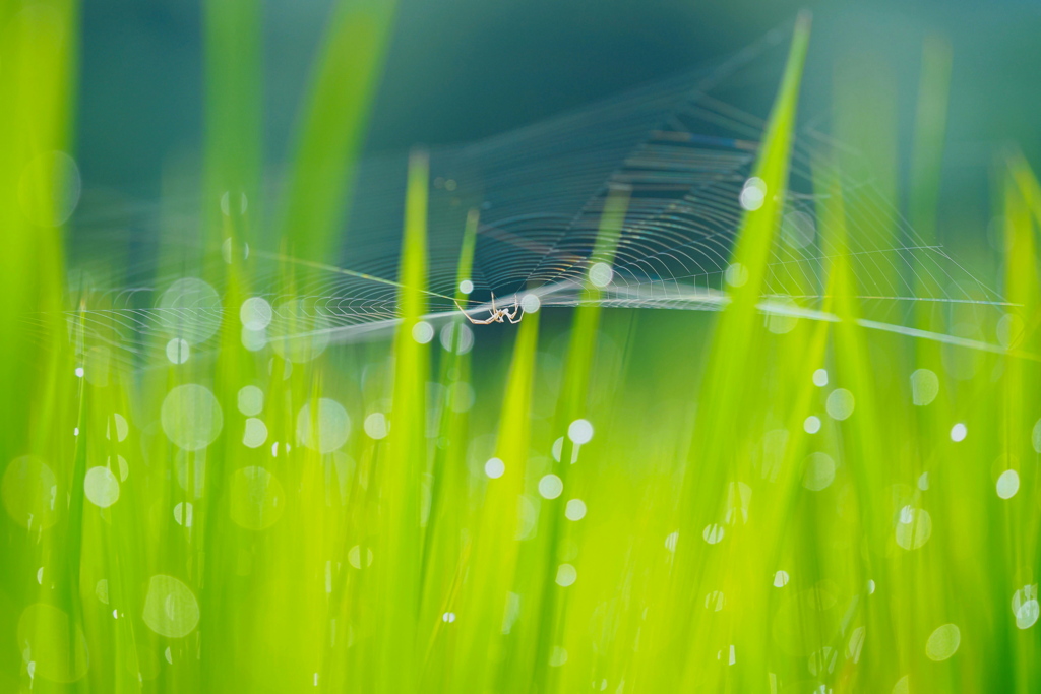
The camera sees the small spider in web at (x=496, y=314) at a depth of 6.9 in.
